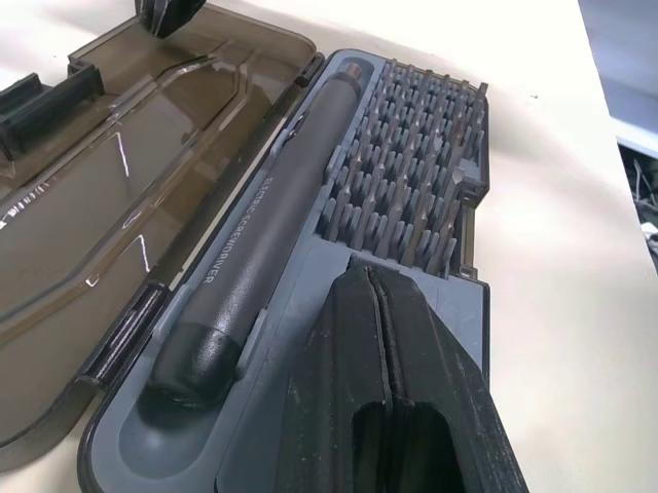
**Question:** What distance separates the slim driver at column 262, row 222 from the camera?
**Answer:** 105 millimetres

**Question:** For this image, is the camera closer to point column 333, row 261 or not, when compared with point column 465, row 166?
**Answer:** Yes

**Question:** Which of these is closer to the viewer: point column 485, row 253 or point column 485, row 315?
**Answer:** Point column 485, row 315

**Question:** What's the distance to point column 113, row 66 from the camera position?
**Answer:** 154 millimetres

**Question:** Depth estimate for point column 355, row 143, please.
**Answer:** 136 millimetres

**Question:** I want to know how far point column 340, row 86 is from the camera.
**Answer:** 154 millimetres

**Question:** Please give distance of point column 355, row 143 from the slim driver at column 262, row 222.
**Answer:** 50 millimetres

